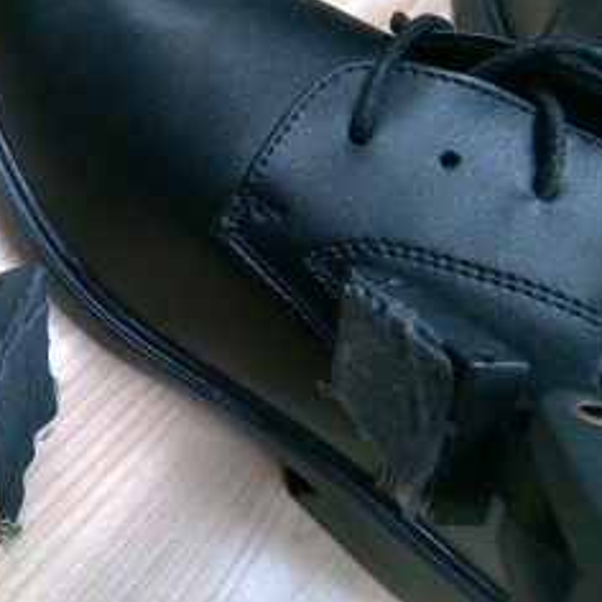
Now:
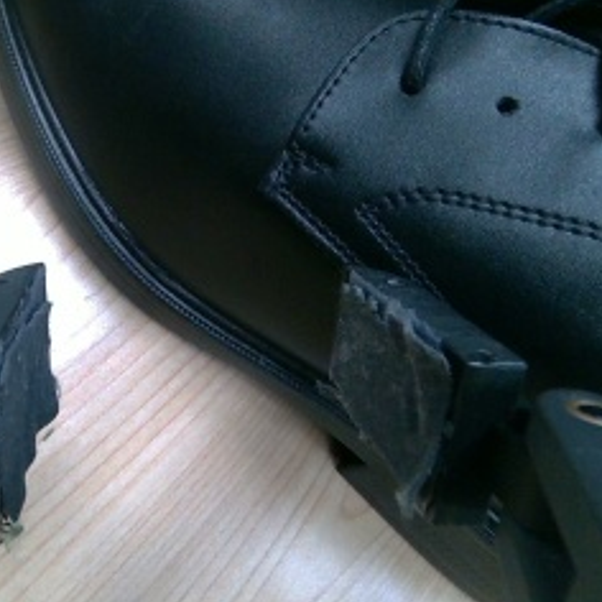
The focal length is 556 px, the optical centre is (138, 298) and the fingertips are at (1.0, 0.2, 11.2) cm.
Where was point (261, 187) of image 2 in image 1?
[213, 231]
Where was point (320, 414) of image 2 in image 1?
[272, 444]
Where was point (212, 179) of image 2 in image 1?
[164, 220]
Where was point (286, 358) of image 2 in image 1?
[240, 392]
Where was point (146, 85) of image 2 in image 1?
[97, 122]
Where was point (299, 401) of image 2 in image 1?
[252, 432]
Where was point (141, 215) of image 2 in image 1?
[94, 251]
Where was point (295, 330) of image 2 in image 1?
[246, 368]
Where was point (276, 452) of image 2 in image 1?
[231, 481]
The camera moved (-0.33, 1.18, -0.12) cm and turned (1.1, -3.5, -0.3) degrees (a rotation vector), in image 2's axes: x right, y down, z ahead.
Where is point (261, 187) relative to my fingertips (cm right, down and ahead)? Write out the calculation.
Match in image 1: (213, 231)
Lens distortion: small
Corrected for the turn = (213, 231) rotated by (-1.1, 3.5, 0.3) degrees = (248, 242)
Shift in y = 242 - 187 = 55 px
Pixels from centre = 242 - 298 = -56 px
Depth = (focal length × move down - pixels from centre × move ahead) / shift = (556 × 1.18 - (-56) × (-0.12)) / 55 = (656.08 - 6.72) / 55 = 649.36 / 55 = 11.8 cm
Right of the camera = (x - centre x) × depth / focal length = (261 - 138) × 11.8 / 556 = 2.6 cm
Down from the camera = (y - centre y) × depth / focal length = (187 - 298) × 11.8 / 556 = -2.4 cm
Offset = (right, down, depth) - fingertips = (2.6, -2.4, 11.8) - (1.0, 0.2, 11.2) = (1.6, -2.6, 0.6) cm
Would the fingertips close on that exact spot? no
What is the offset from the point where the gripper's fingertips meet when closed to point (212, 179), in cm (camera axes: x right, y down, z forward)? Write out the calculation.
Match in image 1: (164, 220)
Lens distortion: small
Corrected for the turn = (164, 220) rotated by (-1.1, 3.5, 0.3) degrees = (198, 231)
Shift in y = 231 - 179 = 52 px
Pixels from centre = 231 - 298 = -67 px
Depth = (focal length × move down - pixels from centre × move ahead) / shift = (556 × 1.18 - (-67) × (-0.12)) / 52 = (656.08 - 8.04) / 52 = 648.04 / 52 = 12.5 cm
Right of the camera = (x - centre x) × depth / focal length = (212 - 138) × 12.5 / 556 = 1.7 cm
Down from the camera = (y - centre y) × depth / focal length = (179 - 298) × 12.5 / 556 = -2.7 cm
Offset = (right, down, depth) - fingertips = (1.7, -2.7, 12.5) - (1.0, 0.2, 11.2) = (0.7, -2.9, 1.3) cm
Would the fingertips close on that exact spot? no
